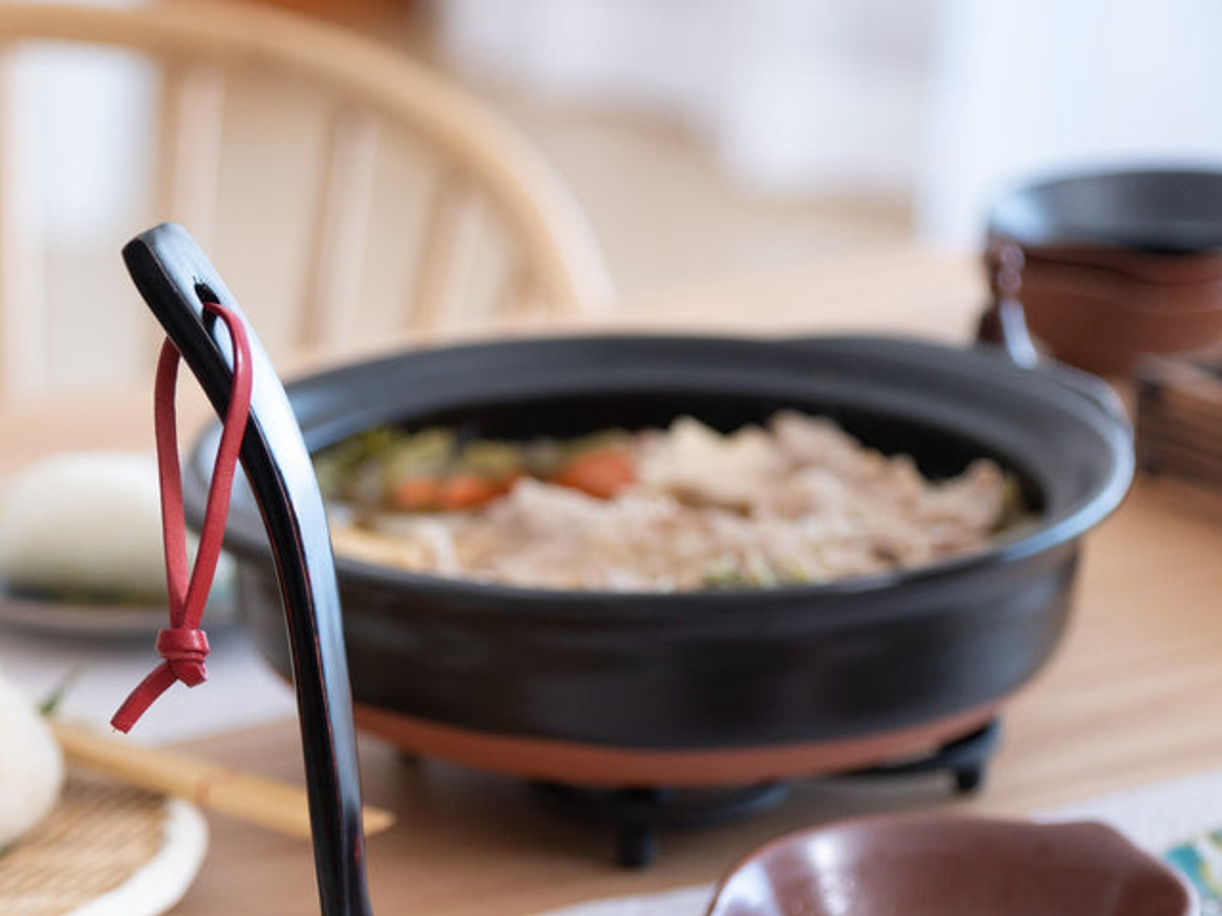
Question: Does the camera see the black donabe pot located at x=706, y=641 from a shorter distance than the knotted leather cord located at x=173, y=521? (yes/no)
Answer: No

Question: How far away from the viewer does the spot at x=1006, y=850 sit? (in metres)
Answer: 0.867 metres or so.

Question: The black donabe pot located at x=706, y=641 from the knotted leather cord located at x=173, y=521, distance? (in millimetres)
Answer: Close to 251 millimetres.

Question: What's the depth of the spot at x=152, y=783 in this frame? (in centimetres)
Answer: Close to 97.3 centimetres.

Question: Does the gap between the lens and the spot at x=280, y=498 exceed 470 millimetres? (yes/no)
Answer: Yes

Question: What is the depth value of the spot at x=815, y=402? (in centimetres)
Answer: Somewhere near 114.2 centimetres.

